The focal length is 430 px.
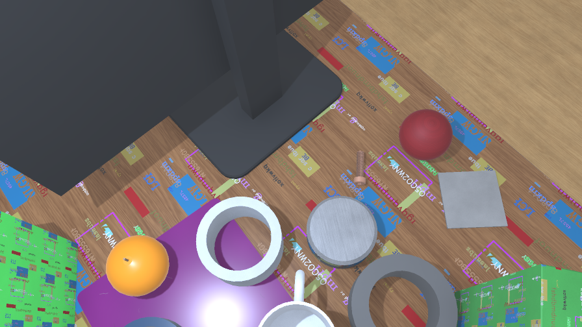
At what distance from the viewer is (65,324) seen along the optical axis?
0.495 meters

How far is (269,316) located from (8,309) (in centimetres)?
24.6

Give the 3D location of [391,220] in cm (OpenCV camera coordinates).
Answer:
(12.9, 7.4, 55.1)

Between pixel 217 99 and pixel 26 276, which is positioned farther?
pixel 217 99

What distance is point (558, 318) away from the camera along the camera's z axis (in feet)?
1.013

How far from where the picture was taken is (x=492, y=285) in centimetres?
40.8

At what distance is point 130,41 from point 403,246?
38.7cm

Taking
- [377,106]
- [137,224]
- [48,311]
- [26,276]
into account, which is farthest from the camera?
[377,106]

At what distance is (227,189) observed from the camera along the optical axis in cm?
57.4

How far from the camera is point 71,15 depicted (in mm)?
325

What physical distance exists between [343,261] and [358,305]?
0.053 meters

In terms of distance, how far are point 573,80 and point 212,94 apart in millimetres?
1412

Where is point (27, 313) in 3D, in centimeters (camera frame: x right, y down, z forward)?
(-26.3, 15.0, 43.0)

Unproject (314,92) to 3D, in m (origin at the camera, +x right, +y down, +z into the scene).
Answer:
(0.033, -0.102, 0.616)

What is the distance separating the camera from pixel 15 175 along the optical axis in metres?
0.593

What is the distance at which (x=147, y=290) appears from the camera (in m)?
0.490

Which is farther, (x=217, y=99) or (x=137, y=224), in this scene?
(x=217, y=99)

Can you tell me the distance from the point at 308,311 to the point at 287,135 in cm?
23.0

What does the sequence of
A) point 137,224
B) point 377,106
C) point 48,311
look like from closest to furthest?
point 48,311
point 137,224
point 377,106

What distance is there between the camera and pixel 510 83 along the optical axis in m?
1.498

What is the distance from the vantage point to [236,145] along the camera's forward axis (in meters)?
0.588

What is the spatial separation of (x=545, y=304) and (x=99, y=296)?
474mm
